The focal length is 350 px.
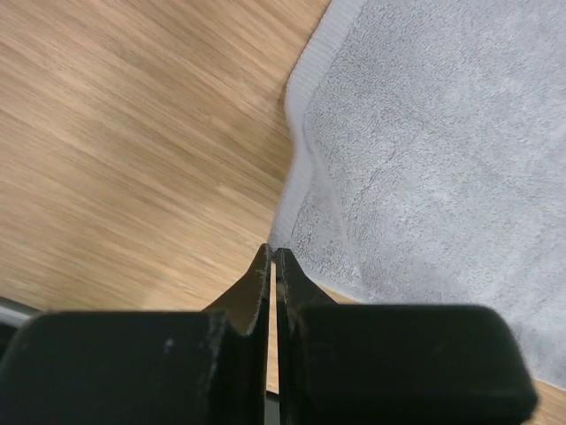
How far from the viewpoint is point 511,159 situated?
223mm

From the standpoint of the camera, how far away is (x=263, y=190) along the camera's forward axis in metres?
0.200

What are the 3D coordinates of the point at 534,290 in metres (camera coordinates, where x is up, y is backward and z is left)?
(-0.060, -0.271, -0.198)

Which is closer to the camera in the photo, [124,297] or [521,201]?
[124,297]

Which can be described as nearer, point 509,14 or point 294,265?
point 294,265

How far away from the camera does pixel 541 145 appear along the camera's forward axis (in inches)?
8.80

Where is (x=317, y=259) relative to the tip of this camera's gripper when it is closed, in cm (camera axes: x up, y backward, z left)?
(-1.1, -7.2, -2.5)

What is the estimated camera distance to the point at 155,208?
0.629 ft

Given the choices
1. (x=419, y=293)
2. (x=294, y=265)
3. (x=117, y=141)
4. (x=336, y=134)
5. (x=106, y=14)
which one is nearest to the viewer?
(x=294, y=265)

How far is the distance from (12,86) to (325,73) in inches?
5.92

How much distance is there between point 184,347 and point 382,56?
0.192m

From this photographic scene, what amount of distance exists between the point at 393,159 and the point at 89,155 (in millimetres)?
167

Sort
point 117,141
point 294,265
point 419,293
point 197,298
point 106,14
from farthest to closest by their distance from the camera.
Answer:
point 419,293 > point 197,298 > point 117,141 > point 106,14 > point 294,265

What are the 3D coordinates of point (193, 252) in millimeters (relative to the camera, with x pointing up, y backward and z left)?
(-23, -205, 54)

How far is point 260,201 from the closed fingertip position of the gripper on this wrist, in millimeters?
59

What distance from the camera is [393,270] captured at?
23.7 centimetres

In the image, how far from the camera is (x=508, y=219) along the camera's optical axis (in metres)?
0.240

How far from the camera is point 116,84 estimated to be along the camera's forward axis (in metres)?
0.166

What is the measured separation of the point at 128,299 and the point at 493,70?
0.255 meters

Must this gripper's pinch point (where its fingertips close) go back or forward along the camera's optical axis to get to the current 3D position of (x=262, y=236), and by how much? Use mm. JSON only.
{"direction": "forward", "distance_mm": 61}

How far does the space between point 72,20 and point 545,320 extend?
0.382 meters

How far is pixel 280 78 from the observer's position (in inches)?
7.06

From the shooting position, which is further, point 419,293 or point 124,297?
point 419,293

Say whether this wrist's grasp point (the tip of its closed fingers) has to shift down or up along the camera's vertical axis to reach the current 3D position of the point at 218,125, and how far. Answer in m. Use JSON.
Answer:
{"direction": "up", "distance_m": 0.065}

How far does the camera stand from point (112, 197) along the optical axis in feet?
0.607

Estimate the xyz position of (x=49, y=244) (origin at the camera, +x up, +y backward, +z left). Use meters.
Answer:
(-0.017, -0.188, 0.128)

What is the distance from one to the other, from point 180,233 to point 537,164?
0.234 metres
